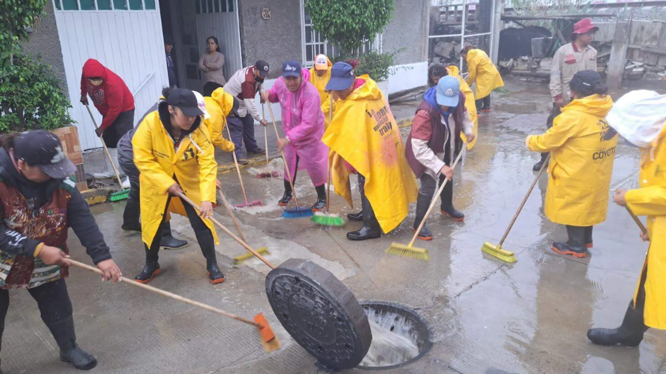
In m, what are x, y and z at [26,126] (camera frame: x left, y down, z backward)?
(3.39, -0.67, -5.40)

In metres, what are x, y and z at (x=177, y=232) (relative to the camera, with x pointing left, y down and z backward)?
(1.64, 0.48, -5.17)

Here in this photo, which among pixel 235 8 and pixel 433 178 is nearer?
pixel 433 178

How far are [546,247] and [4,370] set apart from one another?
4397 mm

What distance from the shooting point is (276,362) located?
123 inches

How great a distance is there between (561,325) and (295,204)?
3260 mm

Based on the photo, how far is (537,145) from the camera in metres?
4.29

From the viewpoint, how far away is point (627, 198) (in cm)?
277

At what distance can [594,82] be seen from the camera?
4316 millimetres

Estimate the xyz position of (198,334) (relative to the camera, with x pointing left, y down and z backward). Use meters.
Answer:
(0.94, 1.03, -3.43)

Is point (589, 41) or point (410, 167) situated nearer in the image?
point (410, 167)

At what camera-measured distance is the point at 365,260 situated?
14.8 ft

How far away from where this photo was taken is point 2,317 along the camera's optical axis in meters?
2.84

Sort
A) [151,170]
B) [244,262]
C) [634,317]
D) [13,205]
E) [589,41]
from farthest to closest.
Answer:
[589,41] → [244,262] → [151,170] → [634,317] → [13,205]

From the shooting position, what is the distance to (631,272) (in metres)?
4.17

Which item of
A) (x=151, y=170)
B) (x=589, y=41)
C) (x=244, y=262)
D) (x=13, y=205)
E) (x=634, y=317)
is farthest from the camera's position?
(x=589, y=41)

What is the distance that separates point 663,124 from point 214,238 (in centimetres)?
317

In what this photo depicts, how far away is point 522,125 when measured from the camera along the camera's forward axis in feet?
31.8

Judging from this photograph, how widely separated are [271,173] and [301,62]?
3687 millimetres

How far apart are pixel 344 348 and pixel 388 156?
241 cm

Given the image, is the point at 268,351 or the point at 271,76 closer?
the point at 268,351

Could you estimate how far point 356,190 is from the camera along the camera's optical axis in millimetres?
6398

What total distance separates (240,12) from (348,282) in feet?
20.1
